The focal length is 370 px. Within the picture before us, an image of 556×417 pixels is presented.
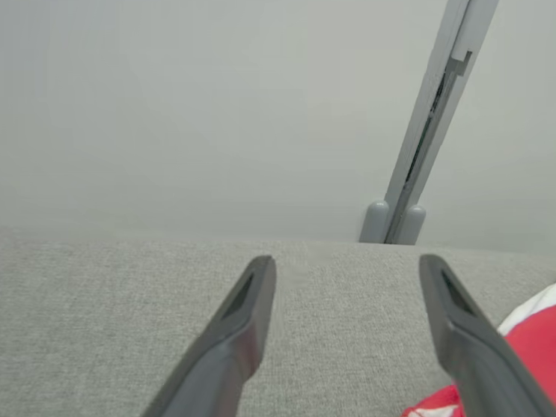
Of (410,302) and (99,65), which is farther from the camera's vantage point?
(99,65)

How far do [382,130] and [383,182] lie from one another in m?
0.095

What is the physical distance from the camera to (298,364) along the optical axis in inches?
8.00

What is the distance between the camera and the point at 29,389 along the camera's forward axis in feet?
0.616

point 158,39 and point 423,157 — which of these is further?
point 423,157

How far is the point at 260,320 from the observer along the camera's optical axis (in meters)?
0.089

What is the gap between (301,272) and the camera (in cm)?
28.1

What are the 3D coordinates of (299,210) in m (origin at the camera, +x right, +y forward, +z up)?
(0.040, 0.653, -0.003)

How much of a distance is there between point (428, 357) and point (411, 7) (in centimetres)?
45.5

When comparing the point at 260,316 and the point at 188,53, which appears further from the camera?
the point at 188,53

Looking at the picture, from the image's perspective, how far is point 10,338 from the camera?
214 mm

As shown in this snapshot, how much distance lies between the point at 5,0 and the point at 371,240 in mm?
591

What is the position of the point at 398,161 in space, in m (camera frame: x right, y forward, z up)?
(0.201, 0.602, 0.081)

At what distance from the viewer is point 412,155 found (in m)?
0.598

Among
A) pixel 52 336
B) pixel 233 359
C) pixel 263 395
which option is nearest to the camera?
pixel 233 359

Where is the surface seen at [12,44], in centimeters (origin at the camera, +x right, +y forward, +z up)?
(-31.1, 51.3, 19.4)

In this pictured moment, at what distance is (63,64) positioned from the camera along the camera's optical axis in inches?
20.70

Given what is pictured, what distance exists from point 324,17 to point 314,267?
35.5 centimetres

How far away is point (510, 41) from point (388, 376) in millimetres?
528

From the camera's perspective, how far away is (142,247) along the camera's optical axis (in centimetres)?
29.5

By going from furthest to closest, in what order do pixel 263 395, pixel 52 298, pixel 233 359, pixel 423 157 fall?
1. pixel 423 157
2. pixel 52 298
3. pixel 263 395
4. pixel 233 359

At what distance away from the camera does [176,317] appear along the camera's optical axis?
23.2 centimetres

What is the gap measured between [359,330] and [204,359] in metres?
0.174
